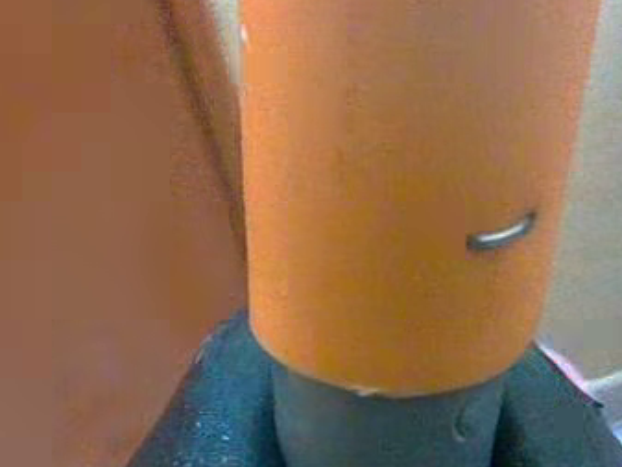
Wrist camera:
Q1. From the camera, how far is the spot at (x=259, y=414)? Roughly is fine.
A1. about 7 cm

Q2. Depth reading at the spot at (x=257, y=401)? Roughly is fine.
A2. about 7 cm

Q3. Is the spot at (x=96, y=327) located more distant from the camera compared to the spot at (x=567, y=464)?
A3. yes

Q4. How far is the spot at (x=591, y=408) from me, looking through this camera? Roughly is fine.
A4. about 7 cm

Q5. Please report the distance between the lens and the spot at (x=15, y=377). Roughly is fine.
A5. about 85 cm

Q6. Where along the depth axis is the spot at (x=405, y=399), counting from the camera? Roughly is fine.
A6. about 6 cm

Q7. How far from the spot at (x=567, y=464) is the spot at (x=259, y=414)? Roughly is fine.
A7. about 3 cm

